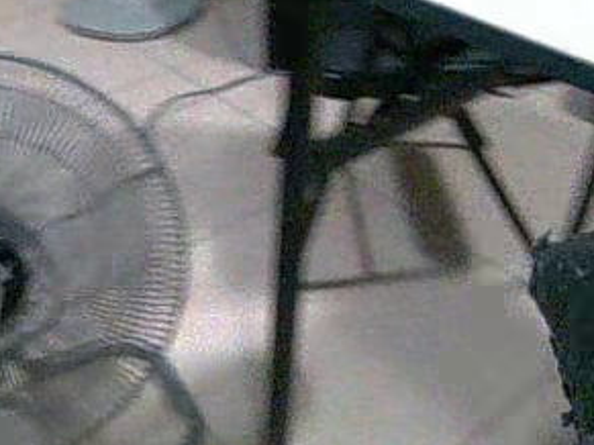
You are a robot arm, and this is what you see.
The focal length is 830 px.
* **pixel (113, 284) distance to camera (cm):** 89.9
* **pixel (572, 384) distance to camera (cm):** 9.8
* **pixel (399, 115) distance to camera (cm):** 79.9
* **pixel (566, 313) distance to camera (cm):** 9.7
